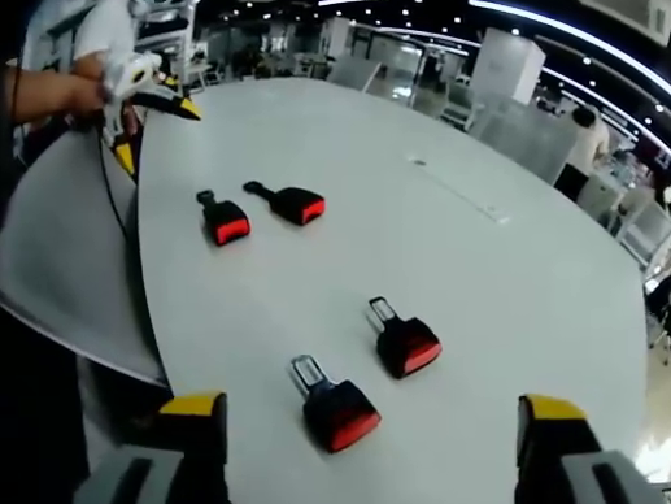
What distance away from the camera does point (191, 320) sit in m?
0.247

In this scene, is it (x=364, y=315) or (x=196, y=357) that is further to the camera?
(x=364, y=315)

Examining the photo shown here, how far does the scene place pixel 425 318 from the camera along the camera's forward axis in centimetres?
28.1

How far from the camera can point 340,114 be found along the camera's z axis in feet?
2.889

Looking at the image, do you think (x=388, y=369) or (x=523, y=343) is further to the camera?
(x=523, y=343)

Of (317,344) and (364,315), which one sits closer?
(317,344)

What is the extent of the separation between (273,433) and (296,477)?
1.62 inches

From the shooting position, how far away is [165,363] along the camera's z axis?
20.8 centimetres

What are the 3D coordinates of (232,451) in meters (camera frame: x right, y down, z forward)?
(-0.085, 0.152, 0.162)

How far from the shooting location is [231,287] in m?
0.285

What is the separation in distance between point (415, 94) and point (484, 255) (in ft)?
17.863

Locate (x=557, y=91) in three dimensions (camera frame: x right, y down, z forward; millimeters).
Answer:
(3873, -3094, 3102)

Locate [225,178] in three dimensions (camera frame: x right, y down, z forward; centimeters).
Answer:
(-20.2, -13.6, 46.3)

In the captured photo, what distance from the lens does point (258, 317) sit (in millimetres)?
261

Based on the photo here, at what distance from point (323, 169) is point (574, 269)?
0.550 m

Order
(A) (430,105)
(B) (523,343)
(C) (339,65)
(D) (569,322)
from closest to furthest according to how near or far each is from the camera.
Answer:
(B) (523,343) < (D) (569,322) < (C) (339,65) < (A) (430,105)

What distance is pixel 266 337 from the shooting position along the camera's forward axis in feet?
0.809

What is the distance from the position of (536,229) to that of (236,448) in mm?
649

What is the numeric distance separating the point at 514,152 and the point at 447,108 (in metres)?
2.242

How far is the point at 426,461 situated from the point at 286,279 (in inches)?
9.14

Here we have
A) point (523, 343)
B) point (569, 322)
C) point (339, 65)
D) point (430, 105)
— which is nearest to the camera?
point (523, 343)

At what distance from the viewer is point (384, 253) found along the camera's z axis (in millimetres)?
354

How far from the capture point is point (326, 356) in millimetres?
239
